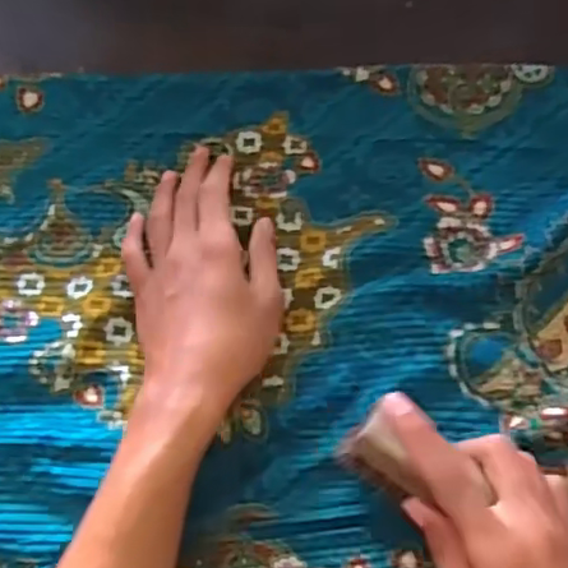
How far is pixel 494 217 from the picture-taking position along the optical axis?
1.650 feet

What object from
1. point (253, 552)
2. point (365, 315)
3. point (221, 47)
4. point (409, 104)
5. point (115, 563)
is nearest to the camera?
point (115, 563)

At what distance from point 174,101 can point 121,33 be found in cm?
9.3

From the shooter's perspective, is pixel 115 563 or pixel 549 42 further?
pixel 549 42

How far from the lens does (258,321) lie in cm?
44.2

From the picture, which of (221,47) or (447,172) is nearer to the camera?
(447,172)

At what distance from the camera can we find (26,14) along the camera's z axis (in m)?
0.562

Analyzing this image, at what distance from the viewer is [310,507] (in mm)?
445

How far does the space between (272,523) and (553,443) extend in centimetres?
17.8

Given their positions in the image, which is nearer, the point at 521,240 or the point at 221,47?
the point at 521,240

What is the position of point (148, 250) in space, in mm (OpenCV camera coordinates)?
(-90, -22, 477)

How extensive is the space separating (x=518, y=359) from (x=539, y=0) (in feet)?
0.916

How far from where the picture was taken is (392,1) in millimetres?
559

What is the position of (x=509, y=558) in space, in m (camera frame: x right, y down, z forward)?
(0.114, 0.138, 0.376)

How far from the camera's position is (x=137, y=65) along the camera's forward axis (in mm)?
586

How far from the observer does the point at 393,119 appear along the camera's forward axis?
1.731 feet

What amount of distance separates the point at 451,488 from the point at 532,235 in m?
0.186

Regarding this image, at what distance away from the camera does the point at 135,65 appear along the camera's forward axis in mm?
585

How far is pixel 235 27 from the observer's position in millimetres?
584

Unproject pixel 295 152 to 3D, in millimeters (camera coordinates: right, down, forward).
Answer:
(8, -96, 520)

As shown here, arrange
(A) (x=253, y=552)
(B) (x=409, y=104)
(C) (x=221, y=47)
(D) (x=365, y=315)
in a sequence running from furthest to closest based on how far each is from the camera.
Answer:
(C) (x=221, y=47) > (B) (x=409, y=104) > (D) (x=365, y=315) > (A) (x=253, y=552)

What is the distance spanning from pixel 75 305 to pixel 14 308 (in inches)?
1.70

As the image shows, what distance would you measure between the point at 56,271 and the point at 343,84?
0.815 ft
